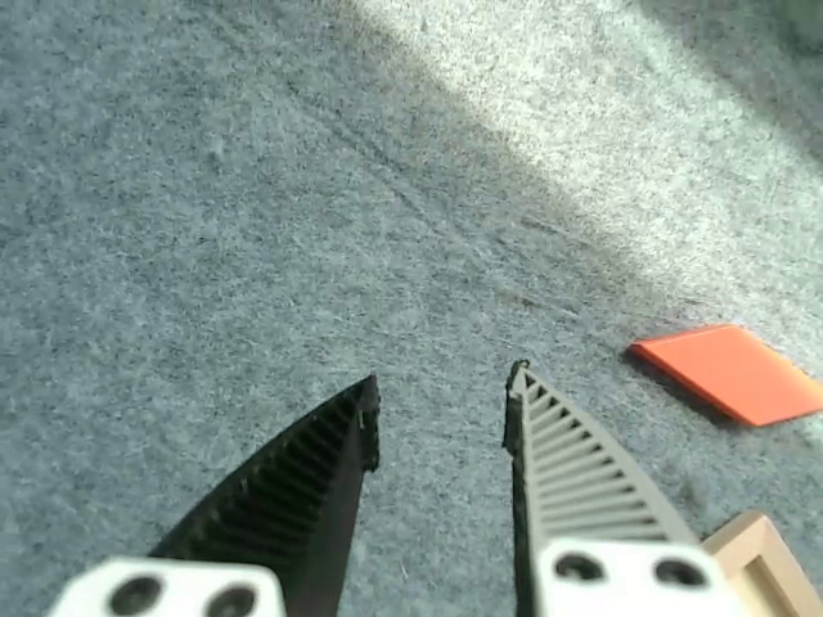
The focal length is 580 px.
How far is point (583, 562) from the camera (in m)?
0.075
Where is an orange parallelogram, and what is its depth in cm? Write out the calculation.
Location: (725, 373)
Edges: (710, 403), (753, 337)
Span in the image = sqrt((753 - 710)^2 + (403 - 337)^2) = 79 px
Real span: about 2.6 cm
Depth = focal length * real span / span in the image = 580 * 2.6 / 79 = 19.1 cm
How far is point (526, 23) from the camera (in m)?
0.199
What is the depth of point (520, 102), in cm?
19.7
